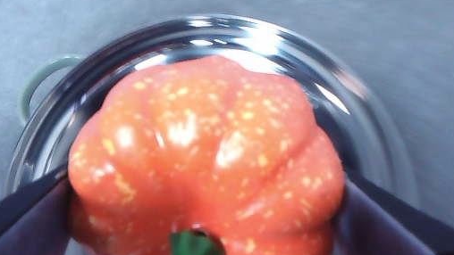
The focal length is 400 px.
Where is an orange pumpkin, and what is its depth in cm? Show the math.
Position in the image: (208, 144)
Edges: (70, 180), (343, 182)
Span in the image = sqrt((343 - 70)^2 + (182 - 180)^2) = 273 px
Actual span: about 7.6 cm
Distance from the camera = focal length * actual span / span in the image = 400 * 7.6 / 273 = 11.1 cm
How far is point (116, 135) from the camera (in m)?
0.108
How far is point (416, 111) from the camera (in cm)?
37.8
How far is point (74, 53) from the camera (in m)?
0.478
